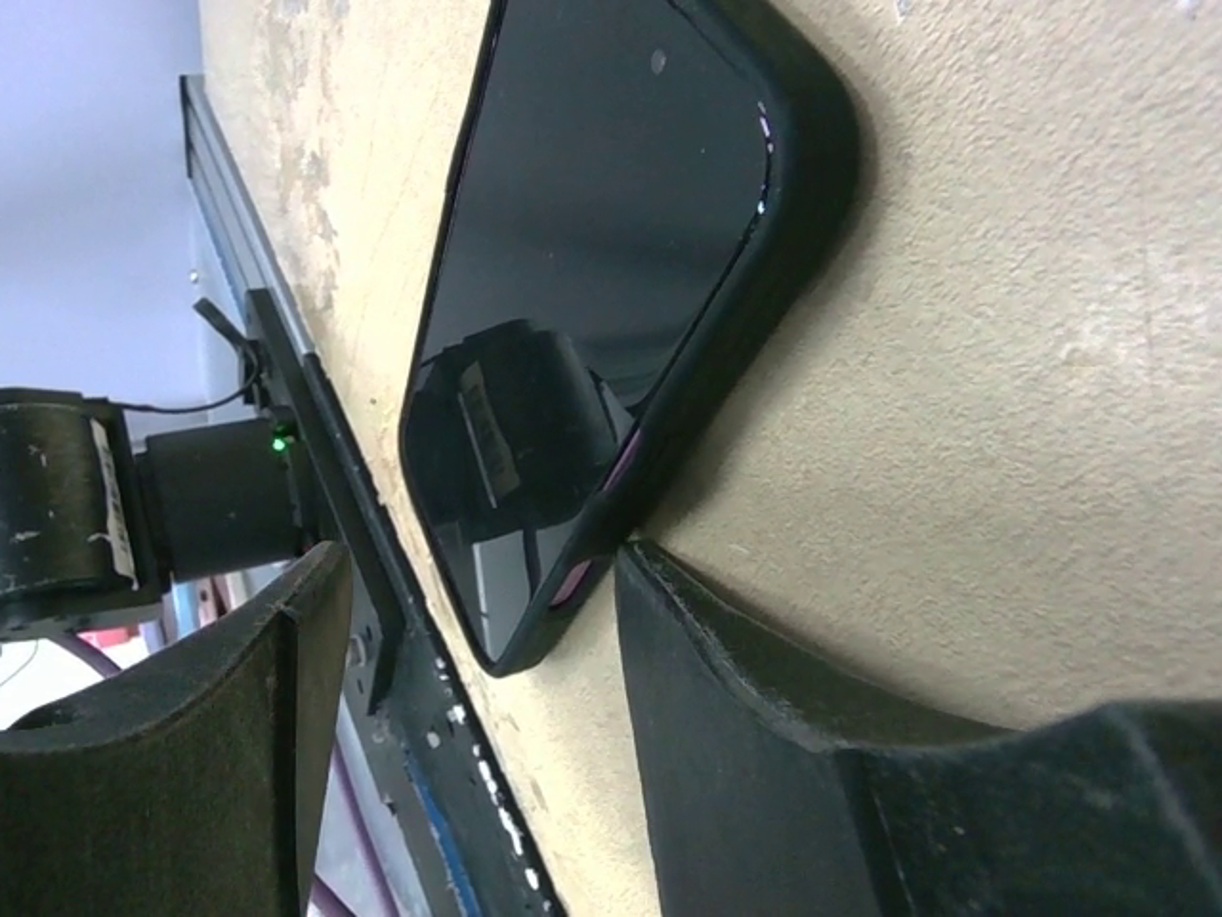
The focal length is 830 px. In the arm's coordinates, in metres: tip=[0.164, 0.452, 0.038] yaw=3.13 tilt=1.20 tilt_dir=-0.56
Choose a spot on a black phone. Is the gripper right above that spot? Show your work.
Black phone: at (653, 172)
Where the gripper would land: (550, 542)
Offset right in the picture ≈ 0.024 m
Offset up in the picture ≈ 0.065 m
Picture right, in the arm's axes = (cos(yaw), sin(yaw)) = (cos(3.13), sin(3.13)) = (-1.000, 0.012)
Picture up, in the arm's axes = (-sin(yaw), cos(yaw)) = (-0.012, -1.000)
Move = offset right × picture right + offset up × picture up = 0.024 × (-1.000, 0.012) + 0.065 × (-0.012, -1.000) = (-0.025, -0.065) m
New position = tip + move = (0.164, 0.452) + (-0.025, -0.065) = (0.139, 0.387) m
Distance to move = √((-0.025)² + (-0.065)²) = 0.070 m
Lined up (within 0.02 m)? 0.070 ≥ 0.02, so no
